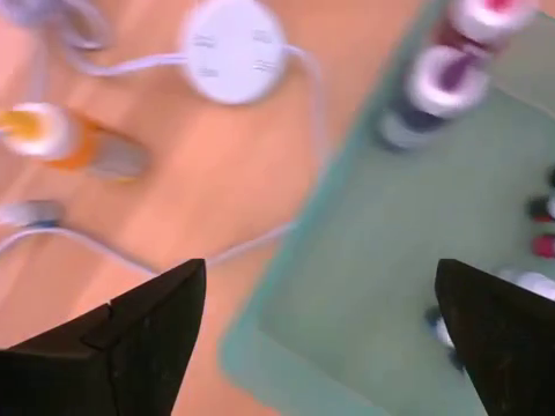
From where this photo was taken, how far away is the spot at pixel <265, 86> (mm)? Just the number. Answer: 260
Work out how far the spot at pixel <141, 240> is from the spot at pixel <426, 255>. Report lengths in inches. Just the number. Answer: 8.0
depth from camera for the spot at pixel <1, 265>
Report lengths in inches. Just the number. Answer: 10.9
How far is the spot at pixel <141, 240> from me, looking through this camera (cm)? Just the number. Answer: 27.3
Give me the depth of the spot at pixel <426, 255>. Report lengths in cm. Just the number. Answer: 26.0
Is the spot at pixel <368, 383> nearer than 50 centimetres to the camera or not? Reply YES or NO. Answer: YES.
